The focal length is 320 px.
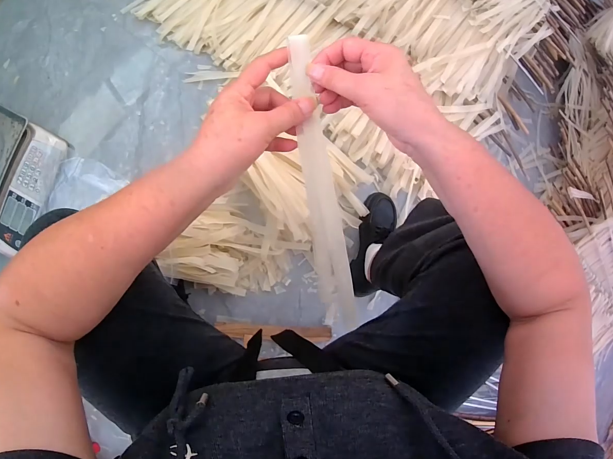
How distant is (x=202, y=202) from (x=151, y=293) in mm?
155

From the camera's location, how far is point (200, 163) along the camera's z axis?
0.223 meters

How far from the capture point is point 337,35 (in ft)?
2.410

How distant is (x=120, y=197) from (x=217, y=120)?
0.096 metres

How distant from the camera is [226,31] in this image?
0.680 m

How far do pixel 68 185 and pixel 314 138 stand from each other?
580mm

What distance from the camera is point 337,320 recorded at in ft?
2.457

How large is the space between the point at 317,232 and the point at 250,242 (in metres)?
0.388

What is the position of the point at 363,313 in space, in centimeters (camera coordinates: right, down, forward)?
(14.5, 21.1, 76.6)

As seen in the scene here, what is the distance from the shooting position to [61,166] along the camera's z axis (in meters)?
0.525

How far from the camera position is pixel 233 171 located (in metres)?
0.235

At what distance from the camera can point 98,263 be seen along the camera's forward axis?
18.9 cm

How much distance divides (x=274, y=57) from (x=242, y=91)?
48mm

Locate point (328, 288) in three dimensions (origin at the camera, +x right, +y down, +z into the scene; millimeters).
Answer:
(24, 63, 335)

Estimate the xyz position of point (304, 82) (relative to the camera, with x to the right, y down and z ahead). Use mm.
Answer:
(0, -133, 265)

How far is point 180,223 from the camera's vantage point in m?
0.234

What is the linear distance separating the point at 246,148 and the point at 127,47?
0.759 meters

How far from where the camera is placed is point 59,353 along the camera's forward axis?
18.2 cm
